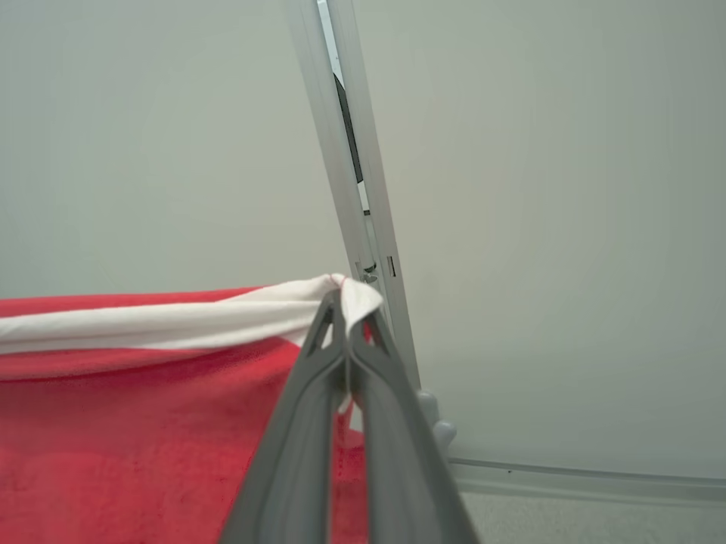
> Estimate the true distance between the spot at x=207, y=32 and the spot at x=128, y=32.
Around 12.8 centimetres, point to point.
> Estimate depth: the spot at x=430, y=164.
I'd estimate 50.0 centimetres.
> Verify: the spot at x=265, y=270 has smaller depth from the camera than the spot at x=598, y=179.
No
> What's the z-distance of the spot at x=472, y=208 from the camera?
Around 51.2 centimetres.
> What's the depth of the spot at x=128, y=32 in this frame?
48.8 centimetres.
